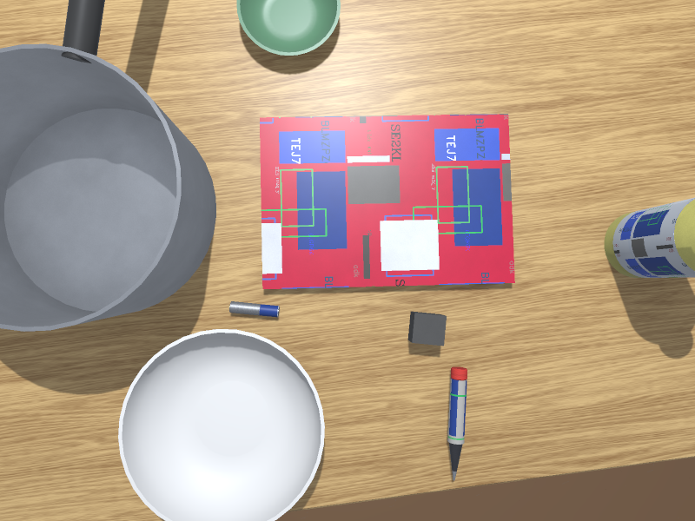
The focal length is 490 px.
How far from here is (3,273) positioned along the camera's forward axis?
0.415m

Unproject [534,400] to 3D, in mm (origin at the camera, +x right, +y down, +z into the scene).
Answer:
(174, 131, 457)

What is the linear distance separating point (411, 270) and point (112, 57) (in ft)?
1.123

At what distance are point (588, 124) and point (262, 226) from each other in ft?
1.063

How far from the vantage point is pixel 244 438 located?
0.444m

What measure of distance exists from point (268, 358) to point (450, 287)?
0.586 feet

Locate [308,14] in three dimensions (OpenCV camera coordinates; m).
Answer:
(-0.036, -0.232, 0.462)

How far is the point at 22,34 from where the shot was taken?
457mm

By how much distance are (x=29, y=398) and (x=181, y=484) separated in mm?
160

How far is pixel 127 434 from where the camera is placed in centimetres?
40.9

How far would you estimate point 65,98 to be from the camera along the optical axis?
0.421 metres

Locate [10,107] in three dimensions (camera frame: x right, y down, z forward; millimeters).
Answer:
(-274, -125, 400)

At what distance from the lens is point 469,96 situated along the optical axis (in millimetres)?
467

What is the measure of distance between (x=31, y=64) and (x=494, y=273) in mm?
410

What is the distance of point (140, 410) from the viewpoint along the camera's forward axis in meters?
0.420

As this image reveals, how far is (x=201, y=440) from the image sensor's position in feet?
1.451

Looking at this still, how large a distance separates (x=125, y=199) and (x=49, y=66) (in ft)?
0.402

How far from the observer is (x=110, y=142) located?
0.451 meters
